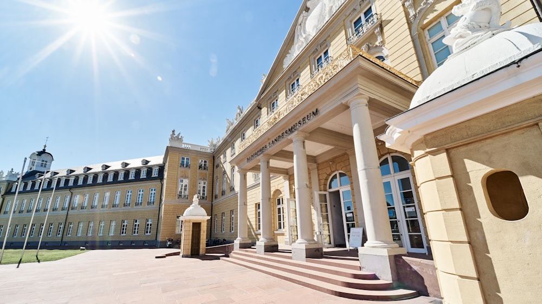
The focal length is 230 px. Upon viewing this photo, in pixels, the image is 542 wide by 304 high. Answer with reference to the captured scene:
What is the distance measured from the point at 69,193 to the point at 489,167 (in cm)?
4317

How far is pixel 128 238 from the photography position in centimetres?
2658

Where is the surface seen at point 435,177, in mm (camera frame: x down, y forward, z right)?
(261, 2357, 1668)

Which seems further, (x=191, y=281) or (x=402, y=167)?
(x=402, y=167)

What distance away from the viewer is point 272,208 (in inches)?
577

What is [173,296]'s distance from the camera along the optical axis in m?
4.97

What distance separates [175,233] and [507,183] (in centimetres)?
2568

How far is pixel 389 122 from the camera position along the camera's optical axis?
2.65 m

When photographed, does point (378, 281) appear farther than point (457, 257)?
Yes

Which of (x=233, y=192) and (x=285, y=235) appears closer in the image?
(x=285, y=235)

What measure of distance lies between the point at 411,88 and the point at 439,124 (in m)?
5.40

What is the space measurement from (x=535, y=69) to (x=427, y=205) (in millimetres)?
1448

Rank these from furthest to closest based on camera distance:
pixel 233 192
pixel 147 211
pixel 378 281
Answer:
pixel 147 211 > pixel 233 192 > pixel 378 281

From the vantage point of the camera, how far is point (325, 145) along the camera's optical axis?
1023 cm

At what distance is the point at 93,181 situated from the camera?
3256 centimetres

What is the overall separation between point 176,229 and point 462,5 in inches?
1023

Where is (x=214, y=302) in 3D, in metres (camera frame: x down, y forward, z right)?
(2.90, 4.46, -1.08)

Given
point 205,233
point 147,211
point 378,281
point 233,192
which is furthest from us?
point 147,211

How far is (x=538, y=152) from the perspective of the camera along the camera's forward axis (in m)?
1.78

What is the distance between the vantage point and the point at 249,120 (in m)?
19.9

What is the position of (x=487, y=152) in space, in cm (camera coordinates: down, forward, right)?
(0, 204, 190)

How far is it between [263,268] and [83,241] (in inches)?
1257

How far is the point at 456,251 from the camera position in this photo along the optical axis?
2150mm
